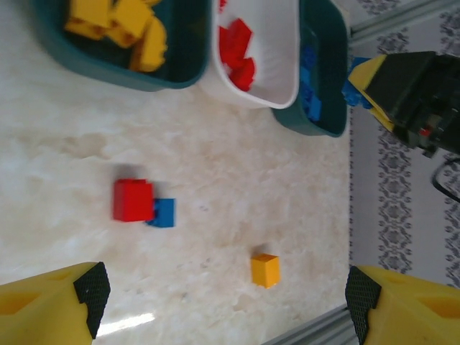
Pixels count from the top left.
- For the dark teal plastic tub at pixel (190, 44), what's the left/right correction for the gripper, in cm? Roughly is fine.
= left: 4
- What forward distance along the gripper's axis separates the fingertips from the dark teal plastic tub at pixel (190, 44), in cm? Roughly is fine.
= 28
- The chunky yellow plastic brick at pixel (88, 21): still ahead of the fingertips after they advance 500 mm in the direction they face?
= Nope
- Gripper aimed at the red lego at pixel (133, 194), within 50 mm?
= Nope
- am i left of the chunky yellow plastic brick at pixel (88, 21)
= Nope
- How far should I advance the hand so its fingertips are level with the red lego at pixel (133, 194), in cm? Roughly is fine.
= 17
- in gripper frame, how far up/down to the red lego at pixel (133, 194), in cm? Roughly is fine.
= down: 7
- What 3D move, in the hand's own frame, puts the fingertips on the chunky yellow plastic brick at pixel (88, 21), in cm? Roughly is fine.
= left: 13; up: 9; forward: 22
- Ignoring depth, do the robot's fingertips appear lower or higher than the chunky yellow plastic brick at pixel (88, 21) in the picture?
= Lower
